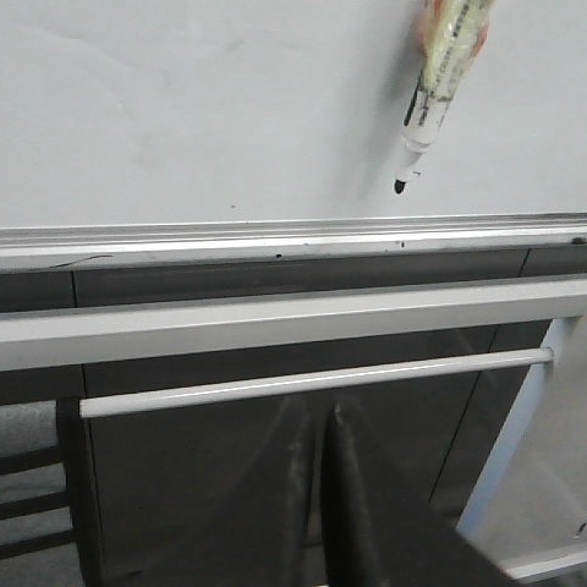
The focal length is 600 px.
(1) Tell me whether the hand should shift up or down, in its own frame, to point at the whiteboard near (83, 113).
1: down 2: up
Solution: 2
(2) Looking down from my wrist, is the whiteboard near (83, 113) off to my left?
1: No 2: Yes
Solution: 2
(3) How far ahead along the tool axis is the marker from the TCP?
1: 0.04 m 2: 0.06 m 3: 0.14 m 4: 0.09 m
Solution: 3
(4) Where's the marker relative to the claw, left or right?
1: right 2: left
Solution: 1
